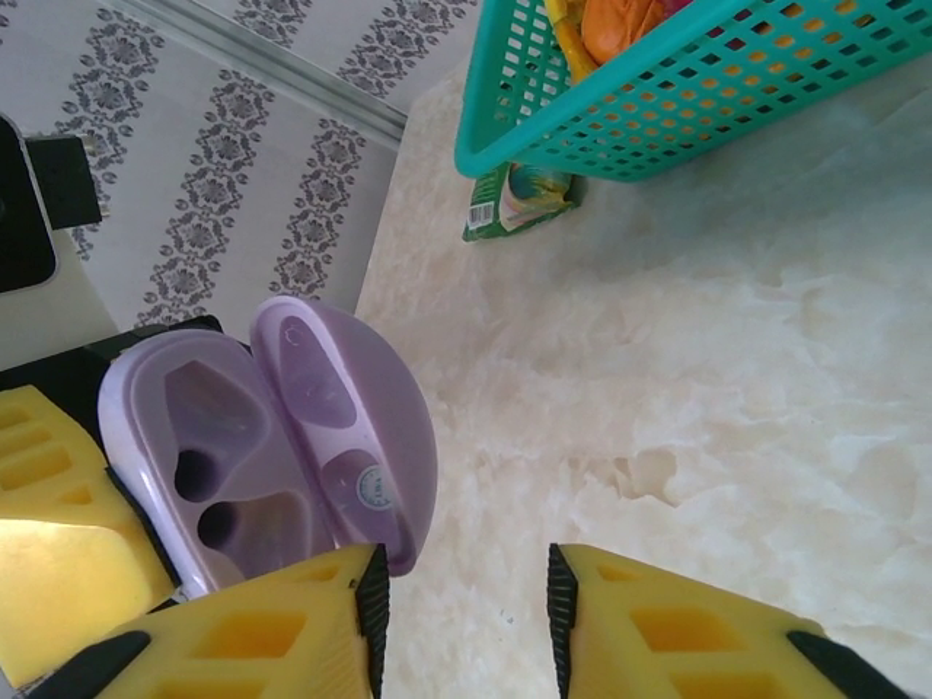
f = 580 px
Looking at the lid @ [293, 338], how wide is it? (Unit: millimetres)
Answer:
23 millimetres.
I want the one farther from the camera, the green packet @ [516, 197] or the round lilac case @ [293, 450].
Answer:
The green packet.
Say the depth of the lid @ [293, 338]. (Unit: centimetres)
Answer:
10 centimetres.
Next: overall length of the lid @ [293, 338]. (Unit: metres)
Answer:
0.04 metres.
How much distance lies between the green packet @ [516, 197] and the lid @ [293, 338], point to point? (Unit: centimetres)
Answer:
35 centimetres.
